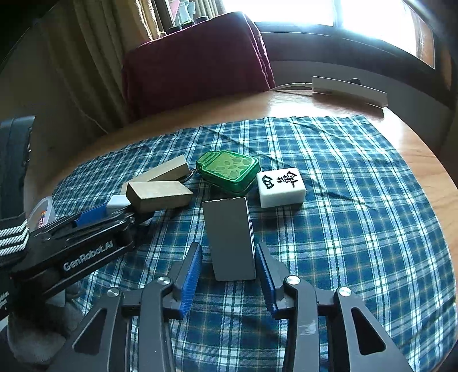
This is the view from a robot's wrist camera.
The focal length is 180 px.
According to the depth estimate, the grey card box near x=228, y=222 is eleven centimetres from the camera.
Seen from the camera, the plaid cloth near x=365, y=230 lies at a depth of twelve centimetres.
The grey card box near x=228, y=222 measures three centimetres across.
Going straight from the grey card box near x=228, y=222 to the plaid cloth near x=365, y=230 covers twelve centimetres.
